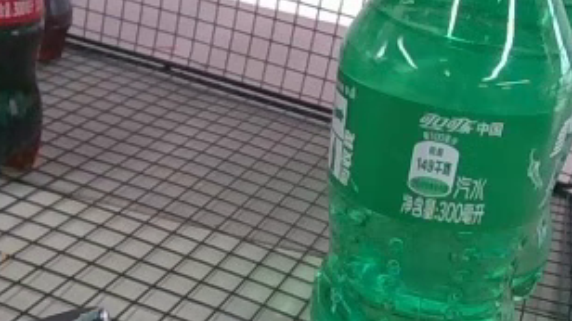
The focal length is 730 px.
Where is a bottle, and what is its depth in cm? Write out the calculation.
Position in the image: (457, 58)
Edge pixels: (339, 97), (557, 125)
Size in the image = √((557 − 339)² + (125 − 97)²) = 220 px
Real size ≈ 5.5 cm
Depth = focal length × real size ÷ size in the image = 730 × 5.5 ÷ 220 = 18.2 cm
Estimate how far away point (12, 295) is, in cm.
23.8
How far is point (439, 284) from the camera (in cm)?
19.9
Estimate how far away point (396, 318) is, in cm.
20.6
